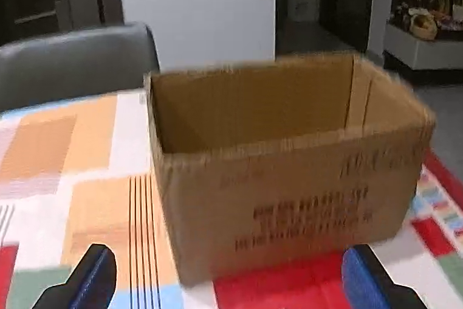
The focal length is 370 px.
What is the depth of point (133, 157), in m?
0.51
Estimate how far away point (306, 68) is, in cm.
38.6
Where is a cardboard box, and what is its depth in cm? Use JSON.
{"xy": [292, 157], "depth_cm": 26.1}
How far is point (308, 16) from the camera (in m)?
3.49
